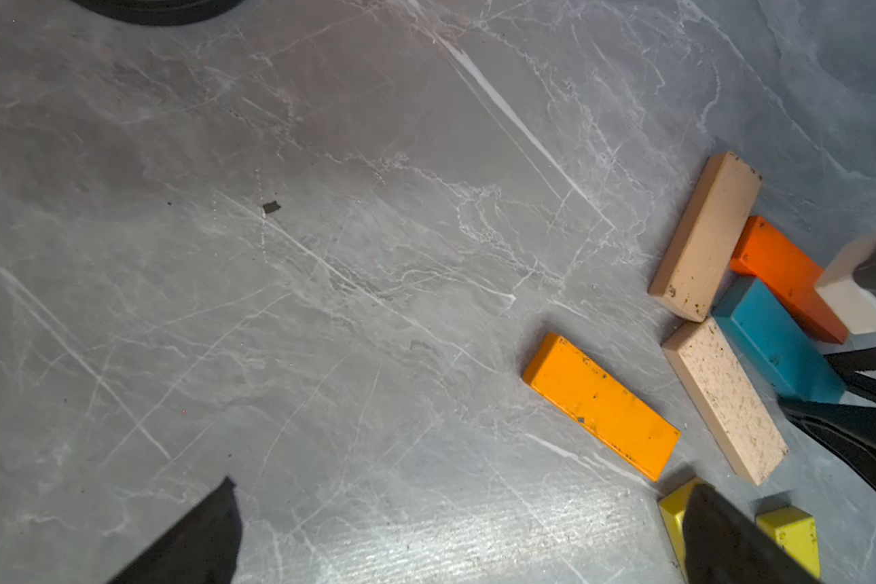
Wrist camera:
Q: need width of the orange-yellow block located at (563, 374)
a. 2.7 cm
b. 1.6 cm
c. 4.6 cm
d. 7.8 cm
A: a. 2.7 cm
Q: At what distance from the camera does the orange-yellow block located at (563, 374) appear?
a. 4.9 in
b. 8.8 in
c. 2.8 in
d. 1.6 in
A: b. 8.8 in
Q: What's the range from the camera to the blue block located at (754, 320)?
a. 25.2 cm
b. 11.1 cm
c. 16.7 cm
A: a. 25.2 cm
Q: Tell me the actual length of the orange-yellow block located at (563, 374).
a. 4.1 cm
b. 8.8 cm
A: b. 8.8 cm
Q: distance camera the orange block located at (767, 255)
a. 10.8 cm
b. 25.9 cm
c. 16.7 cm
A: b. 25.9 cm
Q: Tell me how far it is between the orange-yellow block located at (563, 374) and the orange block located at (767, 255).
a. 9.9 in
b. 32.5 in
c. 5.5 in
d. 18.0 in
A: c. 5.5 in
